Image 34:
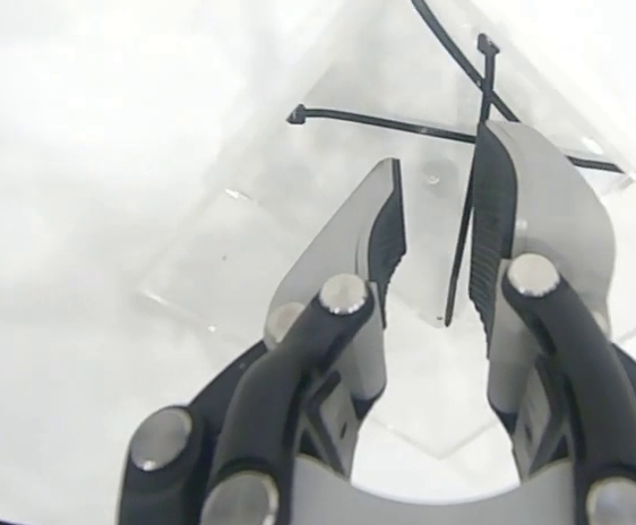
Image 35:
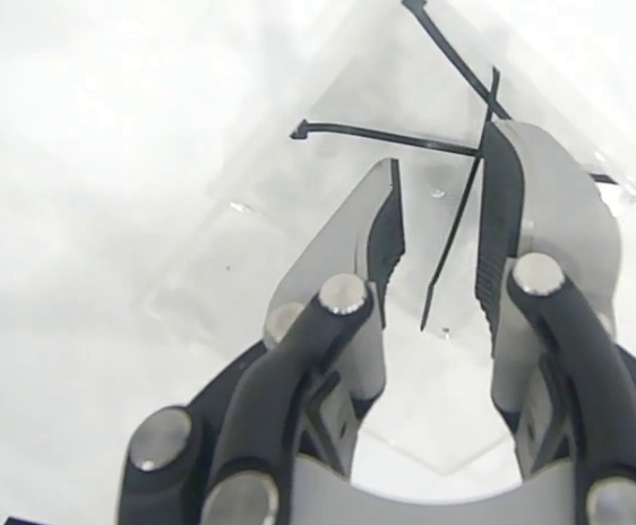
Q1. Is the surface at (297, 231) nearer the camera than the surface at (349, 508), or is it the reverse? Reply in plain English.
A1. That's the surface at (349, 508).

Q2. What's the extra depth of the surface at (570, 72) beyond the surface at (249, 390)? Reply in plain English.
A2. Estimated 1.0 inches.

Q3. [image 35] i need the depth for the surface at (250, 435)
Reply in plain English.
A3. Looks like 3.0 inches.

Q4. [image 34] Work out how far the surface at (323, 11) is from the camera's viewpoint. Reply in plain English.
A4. Looks like 4.5 inches.

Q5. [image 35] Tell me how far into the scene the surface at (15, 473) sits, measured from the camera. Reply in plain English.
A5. About 10.8 inches.

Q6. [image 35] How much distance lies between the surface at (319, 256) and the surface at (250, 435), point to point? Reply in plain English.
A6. Approximately 1.3 inches.

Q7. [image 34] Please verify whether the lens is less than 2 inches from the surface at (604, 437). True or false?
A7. false

